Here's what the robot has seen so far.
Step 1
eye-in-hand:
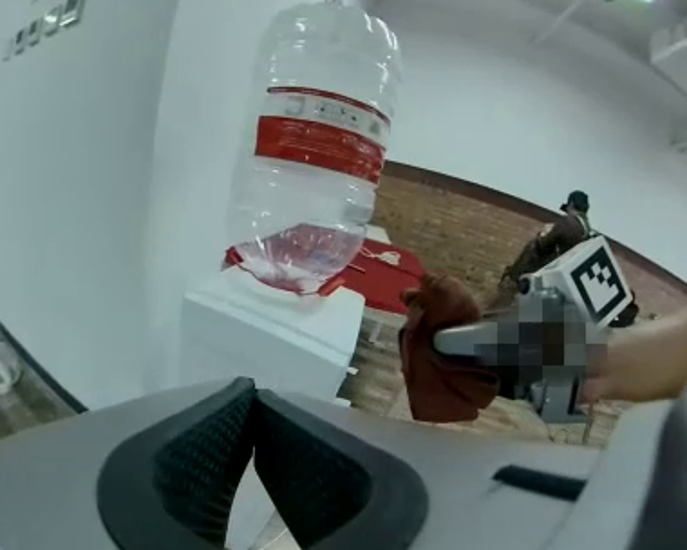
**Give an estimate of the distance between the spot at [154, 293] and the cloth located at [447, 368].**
approx. 58.8 centimeters

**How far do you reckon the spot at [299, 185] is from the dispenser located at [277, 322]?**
approx. 19.8 centimeters

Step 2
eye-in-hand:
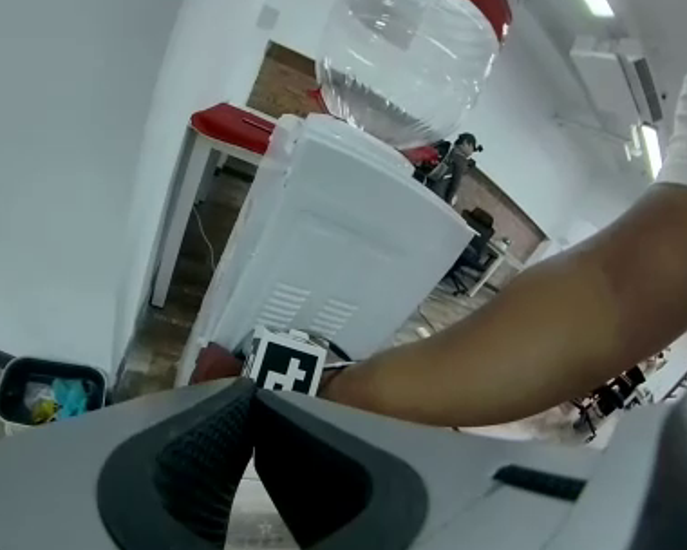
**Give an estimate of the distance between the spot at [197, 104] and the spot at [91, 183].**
approx. 45.2 centimeters

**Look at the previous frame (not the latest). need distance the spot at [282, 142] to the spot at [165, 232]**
approx. 37.3 centimeters

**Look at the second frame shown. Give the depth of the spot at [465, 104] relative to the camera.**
approx. 33.6 centimeters

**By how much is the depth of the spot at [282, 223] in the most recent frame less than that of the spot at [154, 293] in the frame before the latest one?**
23.5 centimeters

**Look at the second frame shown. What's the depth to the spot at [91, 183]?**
approx. 25.0 centimeters

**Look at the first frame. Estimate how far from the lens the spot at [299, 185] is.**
approx. 34.2 centimeters

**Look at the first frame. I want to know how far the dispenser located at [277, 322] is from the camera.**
approx. 39.1 centimeters

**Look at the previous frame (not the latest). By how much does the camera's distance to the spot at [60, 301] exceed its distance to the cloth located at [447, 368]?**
approx. 27.8 centimeters

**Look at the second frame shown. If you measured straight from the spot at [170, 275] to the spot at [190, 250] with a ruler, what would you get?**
approx. 47.5 centimeters

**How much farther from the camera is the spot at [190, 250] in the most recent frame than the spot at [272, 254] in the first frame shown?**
85.8 centimeters

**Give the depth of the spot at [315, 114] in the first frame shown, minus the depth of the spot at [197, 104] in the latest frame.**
-24.3 centimeters

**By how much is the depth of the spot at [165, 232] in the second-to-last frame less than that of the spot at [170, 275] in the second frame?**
32.6 centimeters

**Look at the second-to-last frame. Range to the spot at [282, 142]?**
approx. 31.9 centimeters

